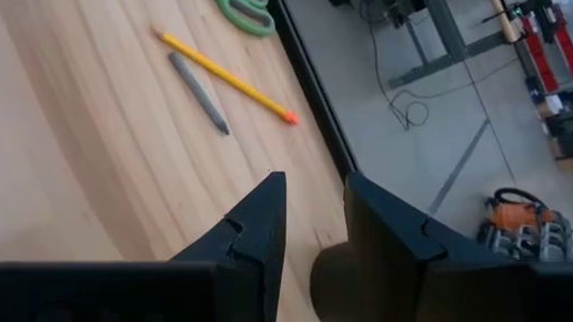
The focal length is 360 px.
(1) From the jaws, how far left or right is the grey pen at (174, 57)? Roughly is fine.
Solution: Estimate: 11 centimeters left.
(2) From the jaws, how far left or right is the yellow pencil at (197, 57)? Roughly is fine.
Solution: Estimate: 9 centimeters left.
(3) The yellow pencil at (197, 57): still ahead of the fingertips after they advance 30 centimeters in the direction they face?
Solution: no
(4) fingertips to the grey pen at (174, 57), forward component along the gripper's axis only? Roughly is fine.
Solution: 22 centimeters in the pointing direction.
